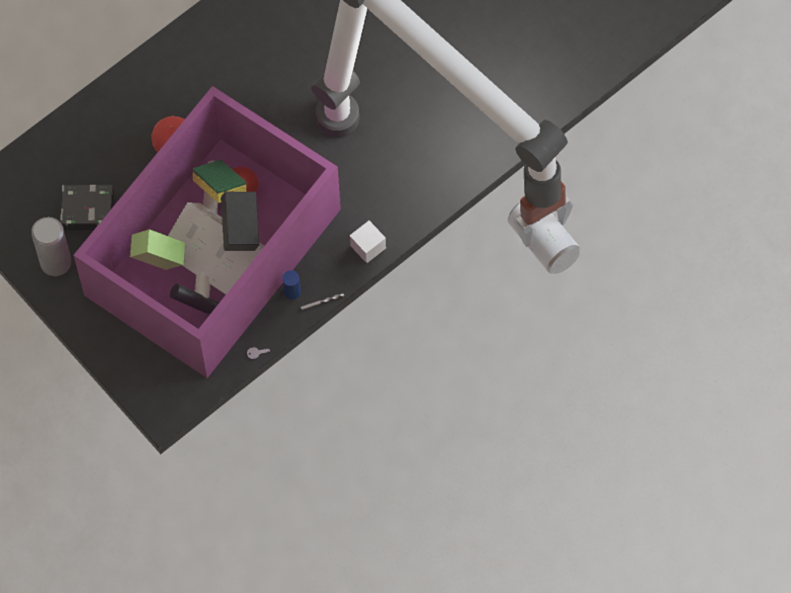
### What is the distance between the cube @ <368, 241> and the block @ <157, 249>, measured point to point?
0.36 meters

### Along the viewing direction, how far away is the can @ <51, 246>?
5.31 meters

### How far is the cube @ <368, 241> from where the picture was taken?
5.40 meters

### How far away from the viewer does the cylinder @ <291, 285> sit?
5.35 meters

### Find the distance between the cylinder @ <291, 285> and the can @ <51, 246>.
0.40 meters

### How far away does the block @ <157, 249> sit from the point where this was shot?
5.30 meters

